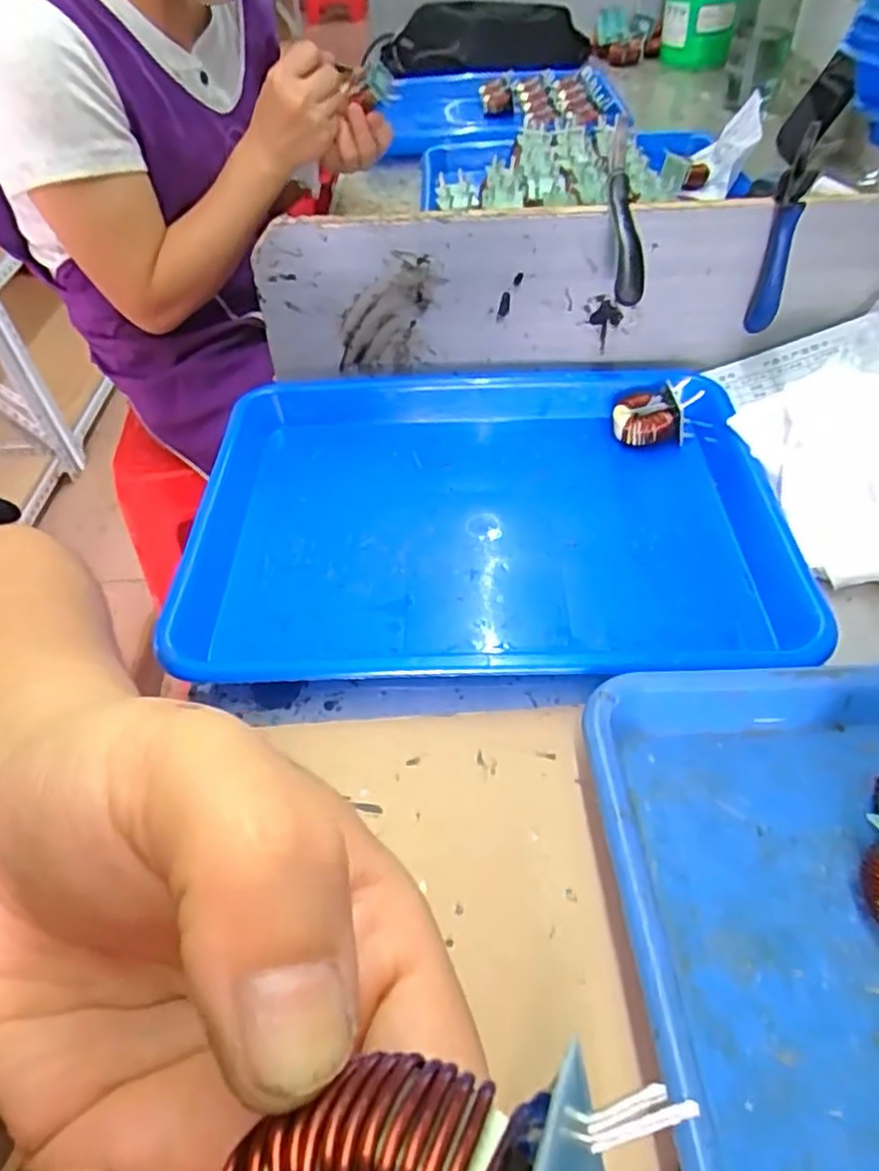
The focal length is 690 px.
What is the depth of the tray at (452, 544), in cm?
41.9
